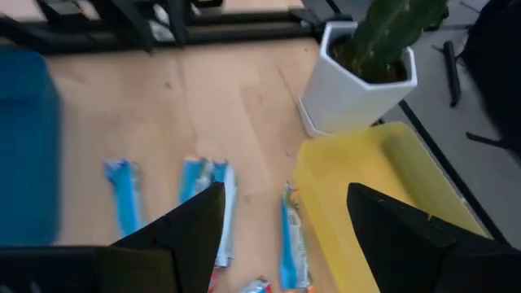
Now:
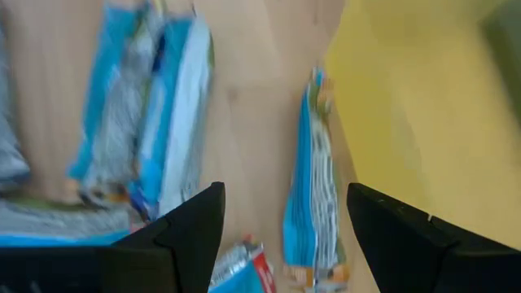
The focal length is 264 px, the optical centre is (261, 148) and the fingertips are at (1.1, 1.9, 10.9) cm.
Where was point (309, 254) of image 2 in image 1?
[294, 282]
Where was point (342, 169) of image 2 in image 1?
[308, 235]
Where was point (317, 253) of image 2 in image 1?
[298, 280]
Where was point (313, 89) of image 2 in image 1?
[287, 193]
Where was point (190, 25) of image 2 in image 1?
[225, 167]
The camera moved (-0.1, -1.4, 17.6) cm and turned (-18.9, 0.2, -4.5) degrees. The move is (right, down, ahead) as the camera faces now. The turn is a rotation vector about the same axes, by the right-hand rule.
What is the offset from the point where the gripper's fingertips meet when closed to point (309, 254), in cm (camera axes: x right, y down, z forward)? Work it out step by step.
Match in image 1: (294, 282)
Lens distortion: small
Corrected for the turn = (294, 282) rotated by (18.9, -0.2, 4.5) degrees = (283, 187)
Disparity in y = 187 − 254 = -67 px
Pixels from centre = 187 − 148 = 39 px
Depth = (focal length × move down − pixels from centre × move ahead) / disparity = (264 × (-1.4) − 39 × 17.6) / (-67) = (-369.6 − 686.4) / (-67) = -1056 / (-67) = 15.8 cm
Right of the camera = (x − centre x) × depth / focal length = (309 − 261) × 15.8 / 264 = 2.9 cm
Down from the camera = (y − centre y) × depth / focal length = (254 − 148) × 15.8 / 264 = 6.3 cm
From the fingertips = (right, down, depth) − fingertips = (2.9, 6.3, 15.8) − (1.1, 1.9, 10.9) = (1.8, 4.4, 4.9) cm
Between the fingers? no
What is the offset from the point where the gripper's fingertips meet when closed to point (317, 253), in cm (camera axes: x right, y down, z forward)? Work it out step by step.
Match in image 1: (298, 280)
Lens distortion: small
Corrected for the turn = (298, 280) rotated by (18.9, -0.2, 4.5) degrees = (287, 186)
Disparity in y = 186 − 253 = -67 px
Pixels from centre = 186 − 148 = 38 px
Depth = (focal length × move down − pixels from centre × move ahead) / disparity = (264 × (-1.4) − 38 × 17.6) / (-67) = (-369.6 − 668.8) / (-67) = -1038.4 / (-67) = 15.5 cm
Right of the camera = (x − centre x) × depth / focal length = (317 − 261) × 15.5 / 264 = 3.3 cm
Down from the camera = (y − centre y) × depth / focal length = (253 − 148) × 15.5 / 264 = 6.2 cm
From the fingertips = (right, down, depth) − fingertips = (3.3, 6.2, 15.5) − (1.1, 1.9, 10.9) = (2.2, 4.3, 4.6) cm
Between the fingers? no
